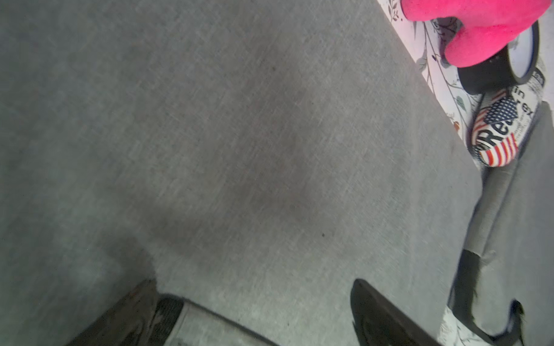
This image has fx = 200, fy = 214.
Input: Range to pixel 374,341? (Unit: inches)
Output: 3.3 inches.
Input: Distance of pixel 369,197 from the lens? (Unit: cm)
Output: 15.4 centimetres.
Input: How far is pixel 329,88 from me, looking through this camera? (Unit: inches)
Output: 5.4 inches.
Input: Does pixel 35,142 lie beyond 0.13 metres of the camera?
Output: No.
